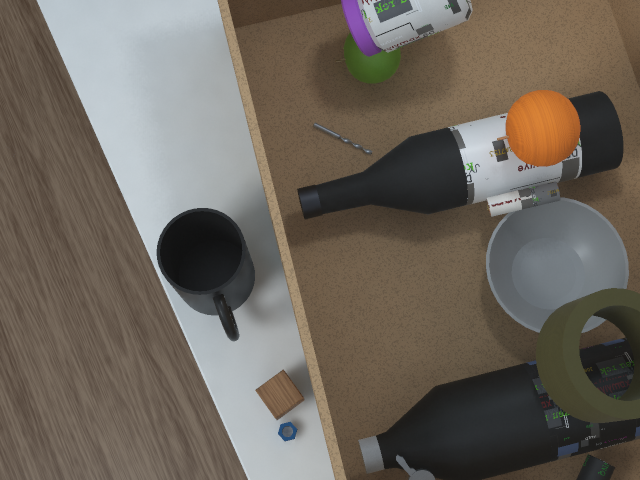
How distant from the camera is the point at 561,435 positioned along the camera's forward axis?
0.804 meters

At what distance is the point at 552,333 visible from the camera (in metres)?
0.769

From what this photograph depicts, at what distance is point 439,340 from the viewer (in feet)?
2.967

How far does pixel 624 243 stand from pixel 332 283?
11.27 inches

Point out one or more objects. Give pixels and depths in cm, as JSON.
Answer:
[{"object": "mug", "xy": [207, 264], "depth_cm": 92.3}, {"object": "battery", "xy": [523, 199], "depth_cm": 87.5}]

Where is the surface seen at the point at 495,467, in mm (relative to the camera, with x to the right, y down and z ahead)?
(149, 193, 809)

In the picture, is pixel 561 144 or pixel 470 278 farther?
pixel 470 278

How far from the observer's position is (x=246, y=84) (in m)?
0.788

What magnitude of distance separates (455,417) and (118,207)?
1124mm

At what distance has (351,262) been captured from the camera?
3.028 feet

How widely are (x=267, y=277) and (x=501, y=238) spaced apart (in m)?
0.227

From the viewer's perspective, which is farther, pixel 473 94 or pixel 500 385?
pixel 473 94

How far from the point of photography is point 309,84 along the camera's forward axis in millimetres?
967

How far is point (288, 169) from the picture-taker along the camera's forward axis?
94.6 cm

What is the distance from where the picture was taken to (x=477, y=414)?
0.802 m

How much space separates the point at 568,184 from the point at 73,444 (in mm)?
1094

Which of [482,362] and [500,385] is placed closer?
[500,385]

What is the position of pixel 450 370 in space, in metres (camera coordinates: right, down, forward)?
(0.123, 0.123, 0.898)
